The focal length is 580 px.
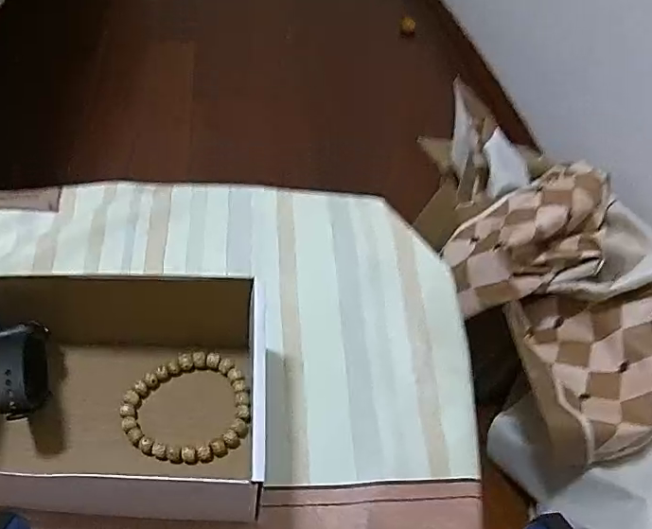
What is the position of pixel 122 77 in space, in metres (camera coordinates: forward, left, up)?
(1.347, 0.493, 0.482)

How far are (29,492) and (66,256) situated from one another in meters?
0.19

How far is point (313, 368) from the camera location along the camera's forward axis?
0.37 metres

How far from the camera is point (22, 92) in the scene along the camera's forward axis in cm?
128.1

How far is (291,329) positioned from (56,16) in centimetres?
164.2

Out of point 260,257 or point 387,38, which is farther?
point 387,38

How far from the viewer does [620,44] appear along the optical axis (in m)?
0.89

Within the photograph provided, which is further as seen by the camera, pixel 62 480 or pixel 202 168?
pixel 202 168

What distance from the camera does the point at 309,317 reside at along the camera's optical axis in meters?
0.39

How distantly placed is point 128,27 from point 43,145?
1.852 ft

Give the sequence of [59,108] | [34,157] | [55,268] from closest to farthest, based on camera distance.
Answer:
[55,268], [34,157], [59,108]

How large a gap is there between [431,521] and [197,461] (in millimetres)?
143

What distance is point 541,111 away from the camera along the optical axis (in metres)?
1.20

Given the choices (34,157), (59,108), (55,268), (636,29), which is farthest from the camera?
(59,108)

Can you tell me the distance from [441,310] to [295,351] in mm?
106

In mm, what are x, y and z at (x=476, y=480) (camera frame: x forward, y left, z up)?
(337, -96, -131)

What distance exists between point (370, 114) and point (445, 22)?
1.874ft

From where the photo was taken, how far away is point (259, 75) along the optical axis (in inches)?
55.17

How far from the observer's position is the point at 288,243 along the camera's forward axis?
16.92 inches

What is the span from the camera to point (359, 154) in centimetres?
123.7

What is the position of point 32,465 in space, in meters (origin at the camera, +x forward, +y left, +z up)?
(0.300, 0.174, -0.116)

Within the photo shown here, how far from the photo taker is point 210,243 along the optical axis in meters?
0.42

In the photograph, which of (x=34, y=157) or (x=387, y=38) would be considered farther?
(x=387, y=38)
